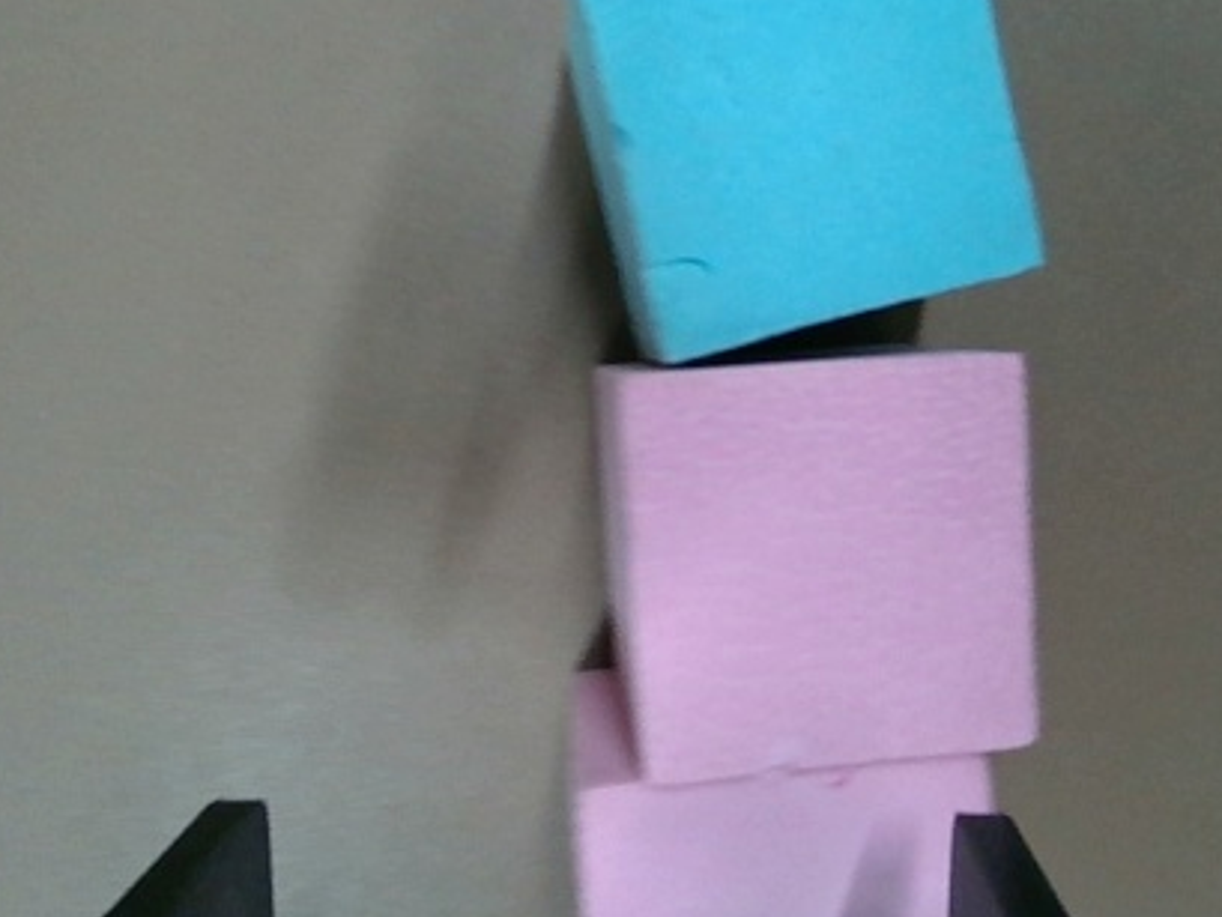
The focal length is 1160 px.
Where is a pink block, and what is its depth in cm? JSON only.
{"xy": [766, 915], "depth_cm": 17.4}
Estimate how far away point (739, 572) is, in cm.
16.6
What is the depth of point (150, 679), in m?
0.221
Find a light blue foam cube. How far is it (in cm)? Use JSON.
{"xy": [784, 55], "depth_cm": 16.6}
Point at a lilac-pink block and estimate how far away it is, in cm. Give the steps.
Location: (817, 518)
Opposite edges: (809, 364), (830, 763)
Span in the image = sqrt((830 - 809)**2 + (763 - 364)**2) = 400 px
True span ~ 5.9 cm
Distance from the camera = focal length * true span / span in the image = 1160 * 5.9 / 400 = 17.1 cm
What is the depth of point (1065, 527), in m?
0.238
